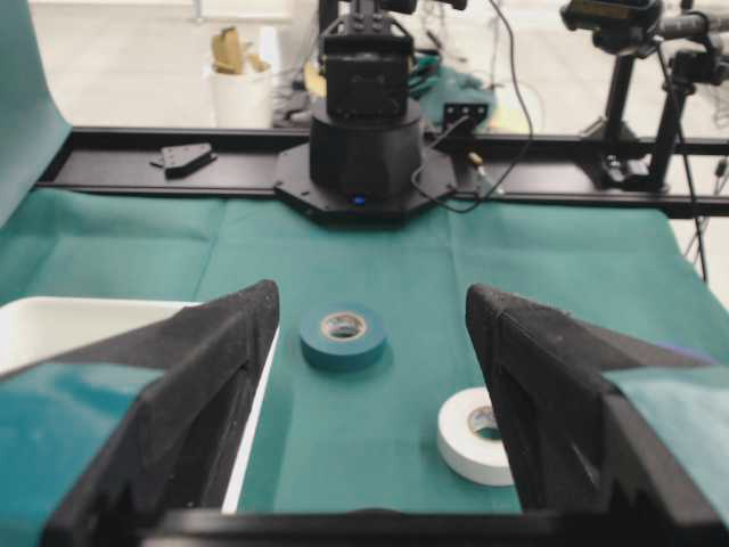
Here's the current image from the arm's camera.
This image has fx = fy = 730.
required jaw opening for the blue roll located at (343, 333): 68 mm
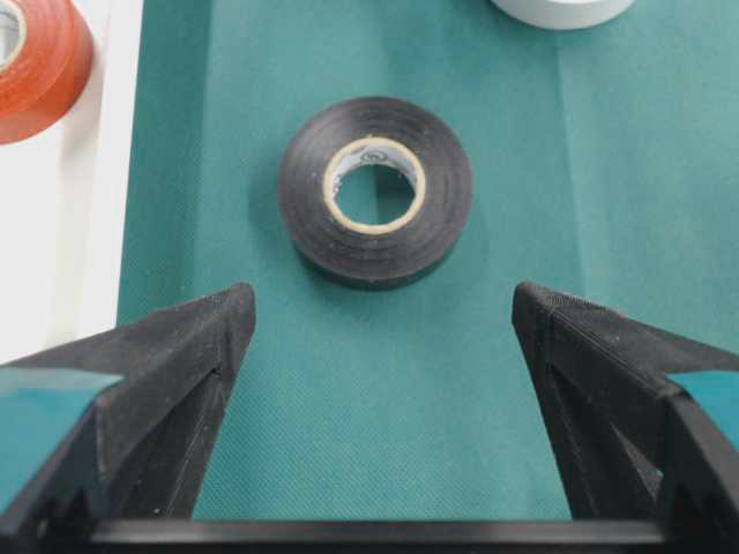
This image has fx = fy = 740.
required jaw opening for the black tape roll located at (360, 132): 69 mm
